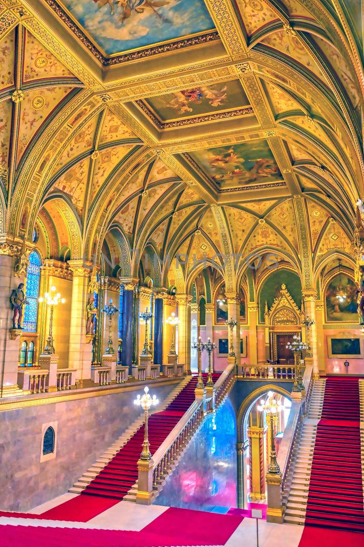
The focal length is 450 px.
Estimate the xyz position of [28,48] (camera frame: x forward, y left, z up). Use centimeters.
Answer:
(1078, 376, 550)

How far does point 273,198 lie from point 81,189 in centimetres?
891

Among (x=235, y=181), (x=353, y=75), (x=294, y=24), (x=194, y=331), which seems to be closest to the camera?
(x=353, y=75)

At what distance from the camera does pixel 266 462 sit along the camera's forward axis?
92.8 ft

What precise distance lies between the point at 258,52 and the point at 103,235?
9.30 meters

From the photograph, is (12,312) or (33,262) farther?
(33,262)

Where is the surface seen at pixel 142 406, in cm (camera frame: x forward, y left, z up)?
(1902, 167, -556)

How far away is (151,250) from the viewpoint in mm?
23462

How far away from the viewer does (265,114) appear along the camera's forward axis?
13.8 m

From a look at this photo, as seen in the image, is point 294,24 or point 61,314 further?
point 61,314

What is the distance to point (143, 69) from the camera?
39.0 ft

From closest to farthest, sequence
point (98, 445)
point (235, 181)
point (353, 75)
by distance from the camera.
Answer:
point (353, 75) → point (98, 445) → point (235, 181)

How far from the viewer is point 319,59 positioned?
9432 millimetres

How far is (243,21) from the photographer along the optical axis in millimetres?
10170

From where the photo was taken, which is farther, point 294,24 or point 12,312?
point 12,312

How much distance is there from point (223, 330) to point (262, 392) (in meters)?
9.37

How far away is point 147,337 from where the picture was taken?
75.4 ft

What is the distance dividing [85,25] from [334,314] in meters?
21.6

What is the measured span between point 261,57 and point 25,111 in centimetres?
651

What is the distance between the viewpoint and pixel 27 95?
12.0m

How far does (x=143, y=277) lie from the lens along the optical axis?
80.3 feet

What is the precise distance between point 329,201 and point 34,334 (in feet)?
42.6

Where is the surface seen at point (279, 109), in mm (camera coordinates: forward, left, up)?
(13700, -3005, 5069)
